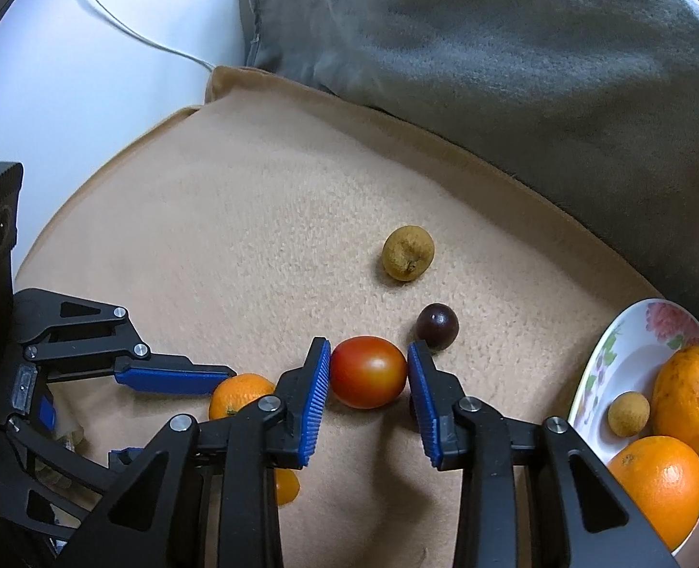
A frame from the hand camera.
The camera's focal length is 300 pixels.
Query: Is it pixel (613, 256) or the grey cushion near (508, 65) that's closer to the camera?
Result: the grey cushion near (508, 65)
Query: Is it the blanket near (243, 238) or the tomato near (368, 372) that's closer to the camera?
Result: the tomato
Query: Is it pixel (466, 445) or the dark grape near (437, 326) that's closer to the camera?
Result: pixel (466, 445)
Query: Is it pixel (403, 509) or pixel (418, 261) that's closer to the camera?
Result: pixel (403, 509)
